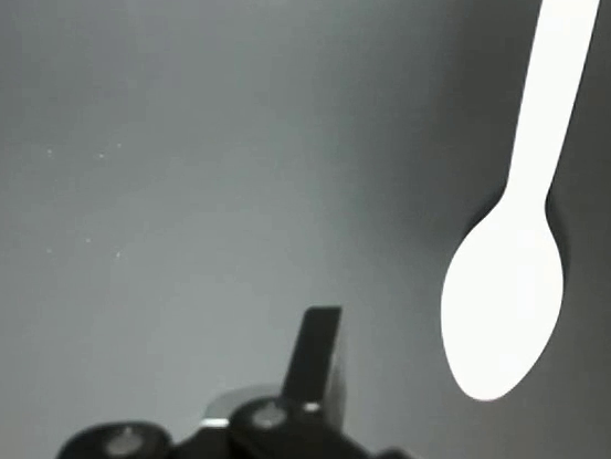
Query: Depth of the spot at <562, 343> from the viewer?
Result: Maybe 22.4 centimeters.
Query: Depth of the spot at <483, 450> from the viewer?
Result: Maybe 23.9 centimeters.
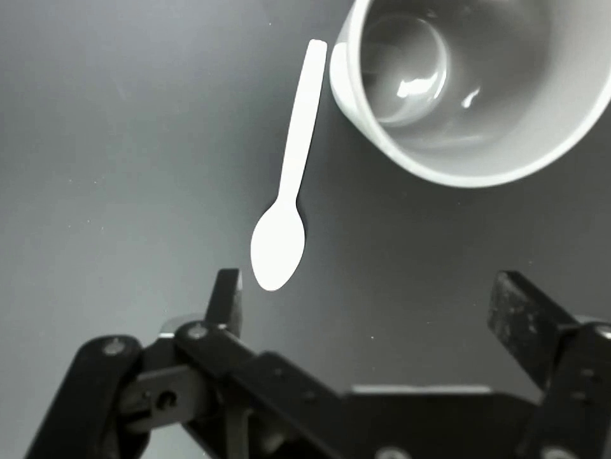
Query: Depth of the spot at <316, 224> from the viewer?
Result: Maybe 29.0 centimeters.
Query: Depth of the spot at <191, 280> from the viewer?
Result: Maybe 29.6 centimeters.
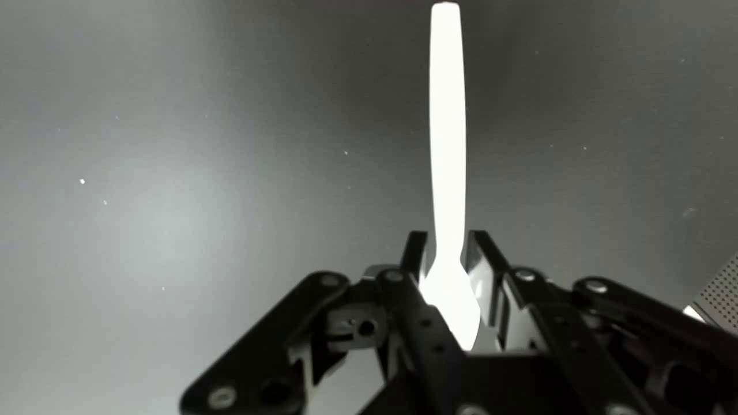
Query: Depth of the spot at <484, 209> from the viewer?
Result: Maybe 28.5 centimeters.
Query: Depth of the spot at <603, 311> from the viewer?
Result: Maybe 11.2 centimeters.
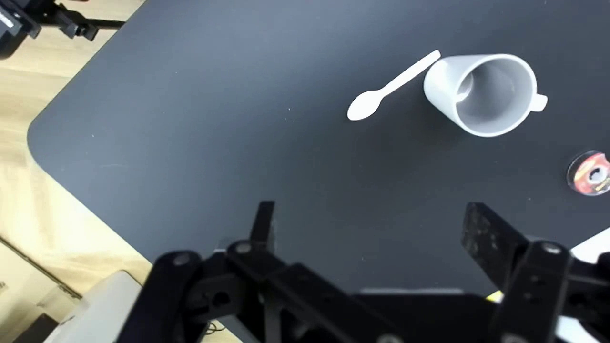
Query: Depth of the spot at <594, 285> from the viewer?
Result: Maybe 11.0 centimeters.
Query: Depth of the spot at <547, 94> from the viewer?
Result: Maybe 49.0 centimeters.
